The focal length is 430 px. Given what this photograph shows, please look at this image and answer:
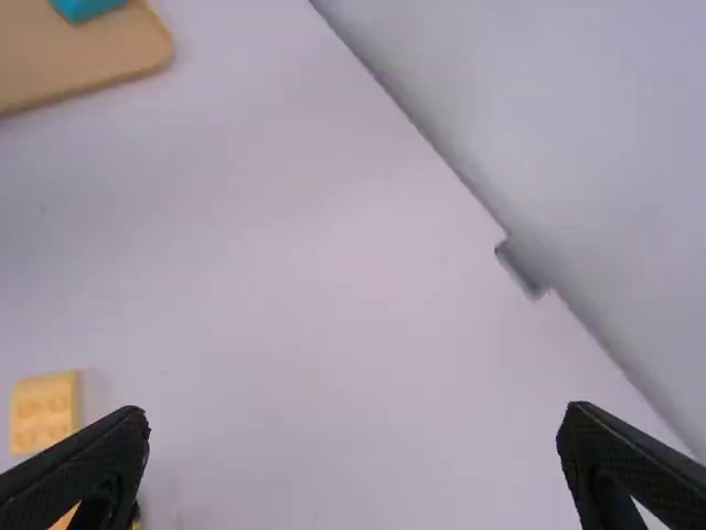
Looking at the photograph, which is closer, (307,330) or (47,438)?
(47,438)

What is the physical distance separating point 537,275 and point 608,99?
18.1 cm

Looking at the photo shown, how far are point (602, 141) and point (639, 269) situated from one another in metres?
0.122

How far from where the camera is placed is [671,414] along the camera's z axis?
1.418 ft

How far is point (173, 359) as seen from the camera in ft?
1.023

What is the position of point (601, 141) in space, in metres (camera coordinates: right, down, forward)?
(0.208, -0.108, 0.360)

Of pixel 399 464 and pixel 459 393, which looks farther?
pixel 459 393

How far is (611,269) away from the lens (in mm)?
409

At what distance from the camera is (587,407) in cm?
8.6

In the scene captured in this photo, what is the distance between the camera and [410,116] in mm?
509

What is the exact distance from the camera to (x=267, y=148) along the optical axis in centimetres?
40.6

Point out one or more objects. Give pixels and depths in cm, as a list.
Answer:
- tan tray (110, 65): 38.8 cm

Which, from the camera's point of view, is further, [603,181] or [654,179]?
[603,181]

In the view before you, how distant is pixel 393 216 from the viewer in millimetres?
420

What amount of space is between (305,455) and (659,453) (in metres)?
0.280

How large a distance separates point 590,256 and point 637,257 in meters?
0.042

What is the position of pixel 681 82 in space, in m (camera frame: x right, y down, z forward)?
(0.229, -0.132, 0.301)

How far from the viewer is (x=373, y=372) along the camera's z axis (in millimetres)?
352
